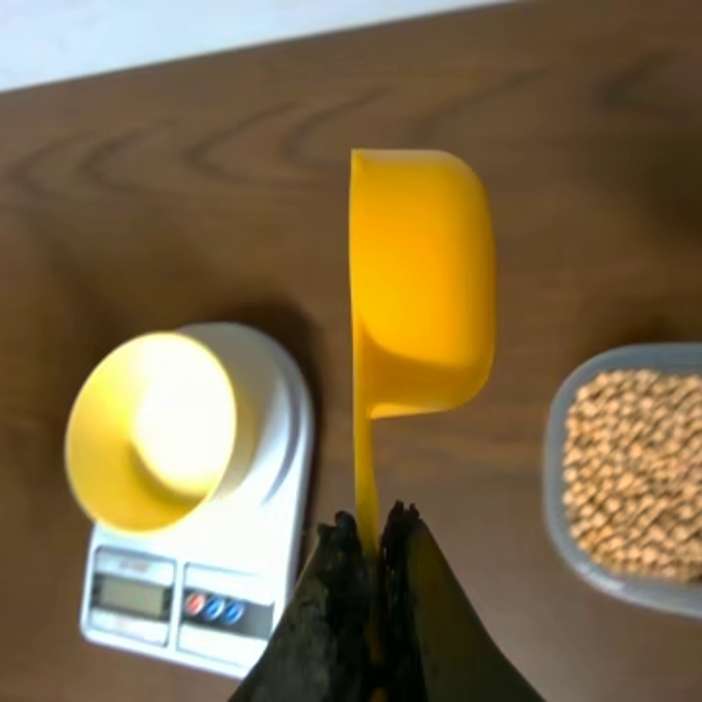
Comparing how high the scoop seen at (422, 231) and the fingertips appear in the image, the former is higher.
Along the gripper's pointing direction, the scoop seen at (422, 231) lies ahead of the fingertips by 4 cm.
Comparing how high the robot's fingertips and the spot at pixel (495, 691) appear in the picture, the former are higher.
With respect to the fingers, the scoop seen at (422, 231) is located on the right.
